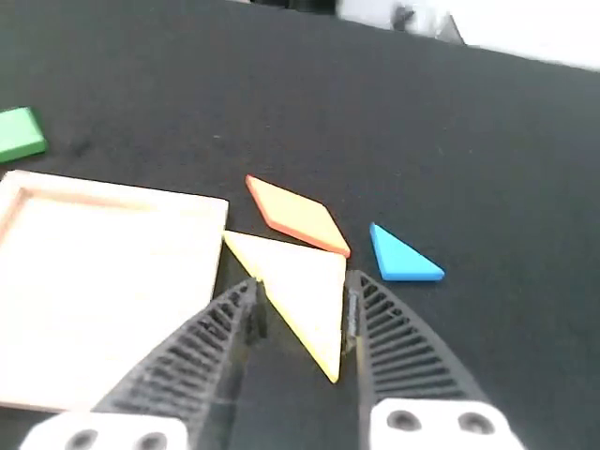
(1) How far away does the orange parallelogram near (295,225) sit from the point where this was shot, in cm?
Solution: 24.3 cm
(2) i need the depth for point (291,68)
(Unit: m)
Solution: 0.335 m
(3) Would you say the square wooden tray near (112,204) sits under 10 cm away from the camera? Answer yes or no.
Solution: no
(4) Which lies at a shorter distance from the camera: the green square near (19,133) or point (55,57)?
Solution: the green square near (19,133)
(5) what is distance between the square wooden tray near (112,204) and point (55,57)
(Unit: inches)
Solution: 5.6 in
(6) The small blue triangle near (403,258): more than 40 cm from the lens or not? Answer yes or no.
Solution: no
